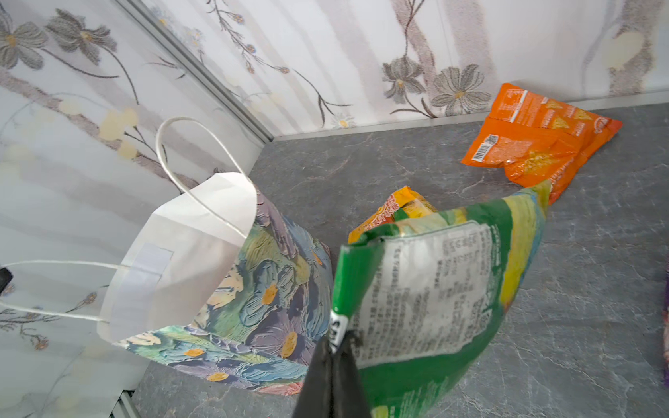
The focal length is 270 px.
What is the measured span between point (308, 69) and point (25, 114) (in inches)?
21.34

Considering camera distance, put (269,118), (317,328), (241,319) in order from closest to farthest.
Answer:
(241,319) < (317,328) < (269,118)

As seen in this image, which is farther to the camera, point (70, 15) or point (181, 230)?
point (70, 15)

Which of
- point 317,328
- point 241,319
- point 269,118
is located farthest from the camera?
point 269,118

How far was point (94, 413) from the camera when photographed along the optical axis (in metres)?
0.611

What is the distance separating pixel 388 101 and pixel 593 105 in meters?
0.324

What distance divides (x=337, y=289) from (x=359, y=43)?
1.681 feet

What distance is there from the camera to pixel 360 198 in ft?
1.758

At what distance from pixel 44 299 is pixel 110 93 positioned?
418 millimetres

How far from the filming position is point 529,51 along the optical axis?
1.297ft

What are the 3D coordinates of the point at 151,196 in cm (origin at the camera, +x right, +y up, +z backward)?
(-45.0, 2.9, -65.0)

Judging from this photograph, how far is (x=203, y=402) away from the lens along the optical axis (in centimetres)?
51.0

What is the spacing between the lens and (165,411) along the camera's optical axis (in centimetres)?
55.1

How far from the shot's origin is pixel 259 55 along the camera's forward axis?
0.596 metres

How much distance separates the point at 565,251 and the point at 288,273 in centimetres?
32.8

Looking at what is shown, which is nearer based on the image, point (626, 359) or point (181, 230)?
point (626, 359)

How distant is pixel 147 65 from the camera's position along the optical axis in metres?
0.615

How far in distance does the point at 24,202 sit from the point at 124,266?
363 mm

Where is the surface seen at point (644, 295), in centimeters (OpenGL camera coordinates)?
(31.0, -8.1, -28.0)

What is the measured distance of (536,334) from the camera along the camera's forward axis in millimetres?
308

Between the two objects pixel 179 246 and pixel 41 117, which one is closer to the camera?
pixel 179 246

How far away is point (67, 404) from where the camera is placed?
0.575m

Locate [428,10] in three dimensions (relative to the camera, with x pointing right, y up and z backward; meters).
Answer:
(0.141, 0.279, -0.401)
